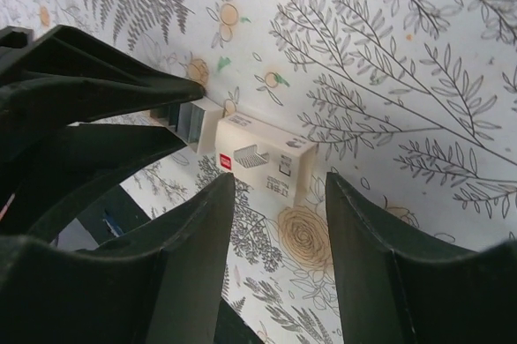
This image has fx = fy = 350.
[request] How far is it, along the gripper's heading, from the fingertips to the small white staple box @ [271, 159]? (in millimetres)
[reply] 20 mm.
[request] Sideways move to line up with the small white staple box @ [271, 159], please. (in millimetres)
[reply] I'd say 4 mm to the left.
